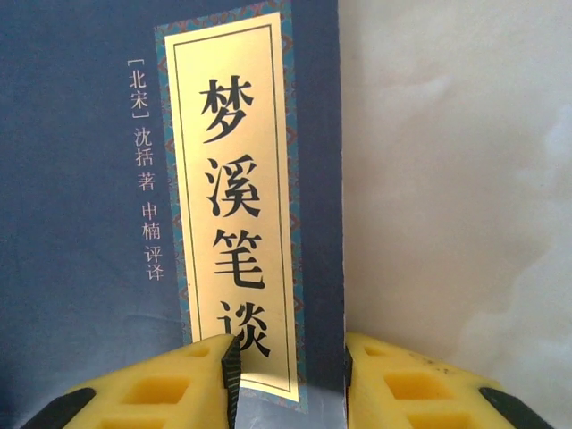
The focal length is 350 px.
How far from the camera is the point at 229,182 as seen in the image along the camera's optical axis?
0.087 metres

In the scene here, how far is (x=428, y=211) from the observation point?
79mm

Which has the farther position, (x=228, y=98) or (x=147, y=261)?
(x=147, y=261)

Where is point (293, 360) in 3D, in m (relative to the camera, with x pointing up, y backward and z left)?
(-0.036, -0.090, -0.002)

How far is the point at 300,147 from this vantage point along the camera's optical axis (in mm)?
79

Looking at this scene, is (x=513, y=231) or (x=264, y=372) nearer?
(x=513, y=231)

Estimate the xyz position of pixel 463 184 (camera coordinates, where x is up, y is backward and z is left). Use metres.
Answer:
(0.007, -0.074, -0.038)

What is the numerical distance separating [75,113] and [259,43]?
0.063 m

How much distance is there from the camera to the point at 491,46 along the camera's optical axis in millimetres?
67

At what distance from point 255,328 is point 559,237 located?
71 mm

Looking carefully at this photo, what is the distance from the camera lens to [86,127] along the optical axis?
4.12 inches

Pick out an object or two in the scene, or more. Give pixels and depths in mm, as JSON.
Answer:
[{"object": "cover", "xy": [251, 179], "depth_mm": 85}]

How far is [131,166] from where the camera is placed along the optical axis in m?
0.101

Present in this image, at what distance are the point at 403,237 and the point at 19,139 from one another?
0.124 m

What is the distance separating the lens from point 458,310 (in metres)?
0.080

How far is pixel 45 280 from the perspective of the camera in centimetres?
12.4

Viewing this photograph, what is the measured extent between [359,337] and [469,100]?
5.8cm

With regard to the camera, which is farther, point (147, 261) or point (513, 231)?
point (147, 261)
